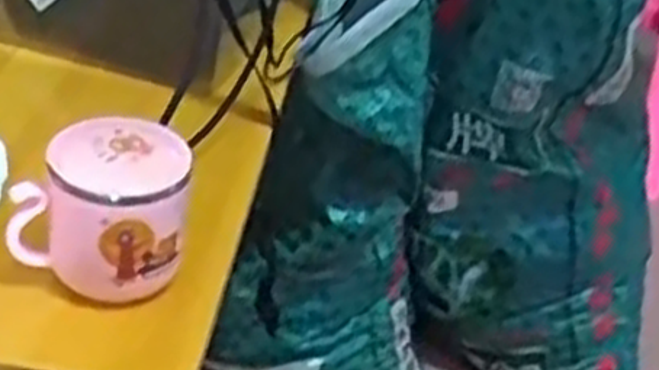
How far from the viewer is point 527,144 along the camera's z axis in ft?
3.80

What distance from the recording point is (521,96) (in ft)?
3.64

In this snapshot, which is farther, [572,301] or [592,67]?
[572,301]

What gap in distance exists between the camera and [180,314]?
654 millimetres

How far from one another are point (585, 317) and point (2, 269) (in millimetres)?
806

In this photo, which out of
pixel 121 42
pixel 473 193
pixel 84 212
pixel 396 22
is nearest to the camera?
pixel 84 212

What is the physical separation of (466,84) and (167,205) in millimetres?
552

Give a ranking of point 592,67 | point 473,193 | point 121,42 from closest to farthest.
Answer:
point 121,42, point 592,67, point 473,193

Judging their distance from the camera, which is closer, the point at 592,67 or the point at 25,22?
the point at 25,22

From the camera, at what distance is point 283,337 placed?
1200 mm

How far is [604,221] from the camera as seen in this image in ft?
4.18

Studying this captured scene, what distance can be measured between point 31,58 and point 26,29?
0.07m

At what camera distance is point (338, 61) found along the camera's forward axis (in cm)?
96.4

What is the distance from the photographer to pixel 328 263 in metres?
1.16

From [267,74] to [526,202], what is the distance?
46.8 cm

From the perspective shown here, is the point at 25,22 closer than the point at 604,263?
Yes

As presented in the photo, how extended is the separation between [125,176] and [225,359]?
610 millimetres

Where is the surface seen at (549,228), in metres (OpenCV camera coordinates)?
(0.239, 0.047, 1.250)

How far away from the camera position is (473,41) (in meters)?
1.09

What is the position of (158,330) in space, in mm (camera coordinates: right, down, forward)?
(-99, 84, 651)

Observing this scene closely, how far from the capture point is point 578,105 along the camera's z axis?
1157 mm

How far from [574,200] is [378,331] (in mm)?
258

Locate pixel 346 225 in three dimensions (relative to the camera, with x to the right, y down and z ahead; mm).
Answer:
(17, 41, 1137)
